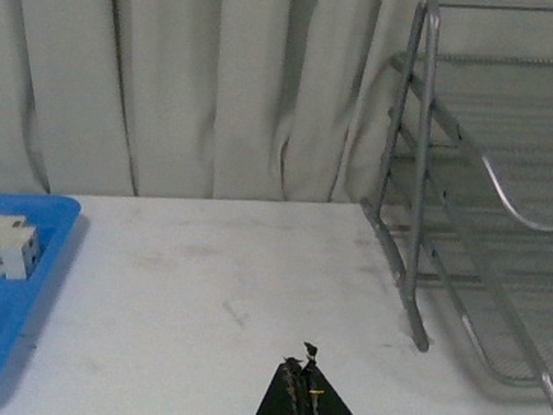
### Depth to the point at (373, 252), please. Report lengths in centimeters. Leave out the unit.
65.4

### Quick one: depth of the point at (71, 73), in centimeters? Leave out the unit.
62.1

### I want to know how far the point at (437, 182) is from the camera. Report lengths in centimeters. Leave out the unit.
49.6

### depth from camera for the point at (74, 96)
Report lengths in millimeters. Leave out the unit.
635

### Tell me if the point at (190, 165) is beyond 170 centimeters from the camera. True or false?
False.

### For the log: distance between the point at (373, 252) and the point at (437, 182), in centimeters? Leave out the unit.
17.4

